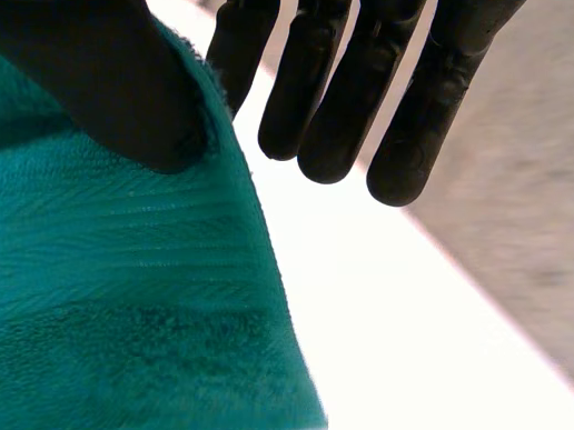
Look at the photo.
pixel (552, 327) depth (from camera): 21.4 inches.
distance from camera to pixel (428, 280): 18.4 inches.
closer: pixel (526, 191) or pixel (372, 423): Pixel (372, 423).
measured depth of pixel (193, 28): 26.8 inches.
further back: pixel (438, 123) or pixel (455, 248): Pixel (455, 248).
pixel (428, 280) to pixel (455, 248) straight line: 6.3 inches.
